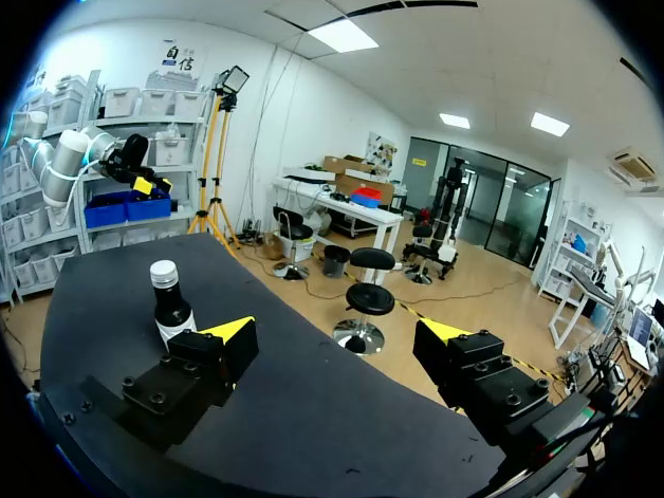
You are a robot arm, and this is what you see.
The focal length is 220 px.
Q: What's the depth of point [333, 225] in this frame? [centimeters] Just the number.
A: 356.9
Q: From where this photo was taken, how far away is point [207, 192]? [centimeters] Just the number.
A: 207.6
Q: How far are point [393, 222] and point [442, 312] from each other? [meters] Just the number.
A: 1.068
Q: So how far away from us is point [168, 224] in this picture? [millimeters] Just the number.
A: 1747
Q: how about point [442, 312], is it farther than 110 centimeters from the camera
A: yep
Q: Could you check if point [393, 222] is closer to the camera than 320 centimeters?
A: yep
